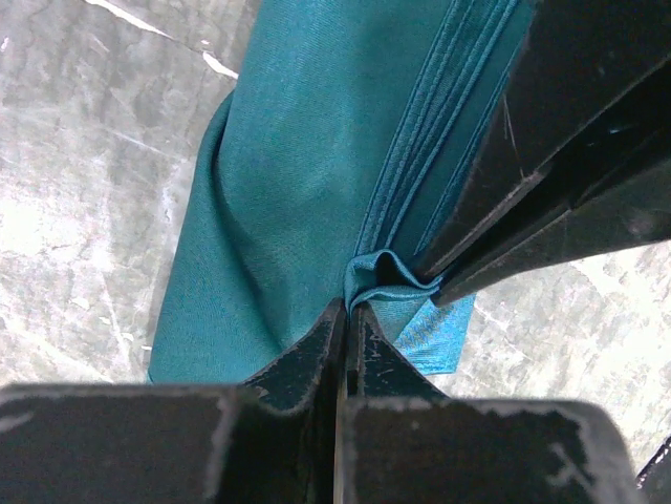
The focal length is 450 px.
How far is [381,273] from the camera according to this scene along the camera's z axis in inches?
5.90

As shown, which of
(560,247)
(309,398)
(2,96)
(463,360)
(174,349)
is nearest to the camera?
(309,398)

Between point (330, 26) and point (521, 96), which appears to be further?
point (330, 26)

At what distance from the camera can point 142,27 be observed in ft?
0.49

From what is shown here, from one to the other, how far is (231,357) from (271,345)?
0.01m

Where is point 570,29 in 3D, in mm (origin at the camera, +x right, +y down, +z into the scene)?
(37, -35, 68)

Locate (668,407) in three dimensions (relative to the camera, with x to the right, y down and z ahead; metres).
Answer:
(0.197, 0.092, 0.250)

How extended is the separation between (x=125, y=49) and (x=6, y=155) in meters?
0.05

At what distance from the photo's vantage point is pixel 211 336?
0.17 m

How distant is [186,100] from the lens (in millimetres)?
158

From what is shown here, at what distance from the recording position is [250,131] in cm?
15.6

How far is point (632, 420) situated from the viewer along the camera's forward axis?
0.25 meters

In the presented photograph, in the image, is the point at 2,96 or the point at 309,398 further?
the point at 2,96

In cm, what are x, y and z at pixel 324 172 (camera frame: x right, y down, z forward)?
(-0.4, -2.9, 16.9)

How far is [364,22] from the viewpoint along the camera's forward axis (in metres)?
0.16

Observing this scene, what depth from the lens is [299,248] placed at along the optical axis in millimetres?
176

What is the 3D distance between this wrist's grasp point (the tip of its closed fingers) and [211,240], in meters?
0.06

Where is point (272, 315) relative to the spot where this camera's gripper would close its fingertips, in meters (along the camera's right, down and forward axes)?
(-0.030, 0.007, 0.031)

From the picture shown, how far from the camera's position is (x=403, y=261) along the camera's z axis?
6.10 inches

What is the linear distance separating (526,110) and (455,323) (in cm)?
13.1

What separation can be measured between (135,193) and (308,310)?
0.08 meters

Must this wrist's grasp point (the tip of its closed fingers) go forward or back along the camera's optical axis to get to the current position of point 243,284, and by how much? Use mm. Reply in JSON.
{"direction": "forward", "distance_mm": 23}

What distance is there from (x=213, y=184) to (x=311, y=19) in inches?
2.55

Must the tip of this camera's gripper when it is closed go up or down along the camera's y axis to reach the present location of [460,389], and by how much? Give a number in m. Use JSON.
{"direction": "down", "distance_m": 0.050}

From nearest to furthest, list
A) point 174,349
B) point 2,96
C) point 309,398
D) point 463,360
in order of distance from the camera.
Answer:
point 309,398 → point 2,96 → point 174,349 → point 463,360

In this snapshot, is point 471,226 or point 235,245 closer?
point 471,226

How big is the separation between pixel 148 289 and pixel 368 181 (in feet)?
0.31
